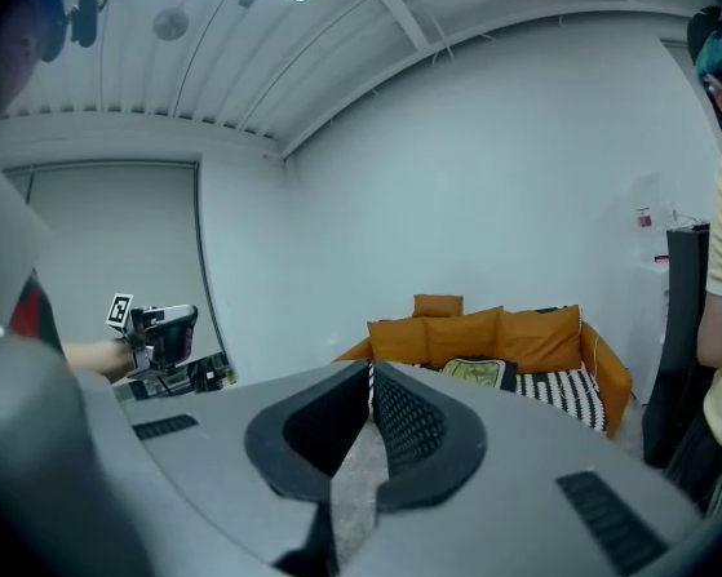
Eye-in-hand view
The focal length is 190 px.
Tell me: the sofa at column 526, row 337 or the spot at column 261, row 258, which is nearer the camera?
The sofa at column 526, row 337.
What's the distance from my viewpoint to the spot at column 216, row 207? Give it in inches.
52.8 in.
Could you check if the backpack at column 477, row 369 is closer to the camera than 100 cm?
Yep.
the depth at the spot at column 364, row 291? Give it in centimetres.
155.4 cm.
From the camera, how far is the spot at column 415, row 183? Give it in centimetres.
115.3 cm.
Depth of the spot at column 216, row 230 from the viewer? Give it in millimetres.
1348 mm.
